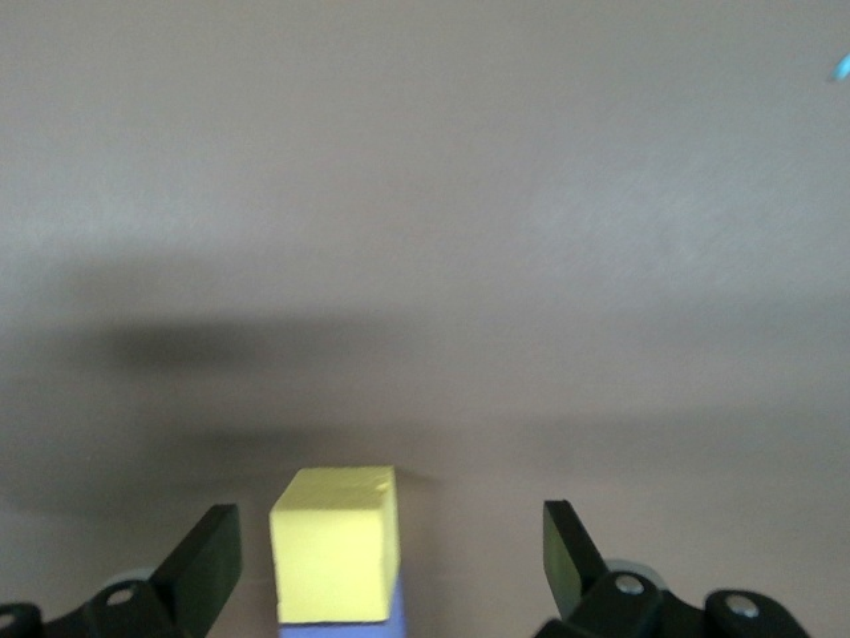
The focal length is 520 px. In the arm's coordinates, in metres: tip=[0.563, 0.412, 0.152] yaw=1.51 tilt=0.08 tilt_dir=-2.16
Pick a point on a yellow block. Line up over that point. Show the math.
Yellow block: pixel (335, 517)
Going straight down, the gripper lands at: (425, 399)
Offset right in the picture ≈ -0.043 m
Offset up in the picture ≈ -0.048 m
Picture right, in the arm's axes = (cos(yaw), sin(yaw)) = (cos(1.51), sin(1.51)) = (0.061, 0.998)
Picture up, in the arm's axes = (-sin(yaw), cos(yaw)) = (-0.998, 0.061)
Move = offset right × picture right + offset up × picture up = -0.043 × (0.061, 0.998) + (-0.048) × (-0.998, 0.061) = (0.045, -0.046) m
Goal = tip + move = (0.563, 0.412) + (0.045, -0.046) = (0.608, 0.366) m
Length of the move = √(0.045² + (-0.046)²) = 0.064 m
Lined up already (within 0.02 m)? 0.064 ≥ 0.02, so no
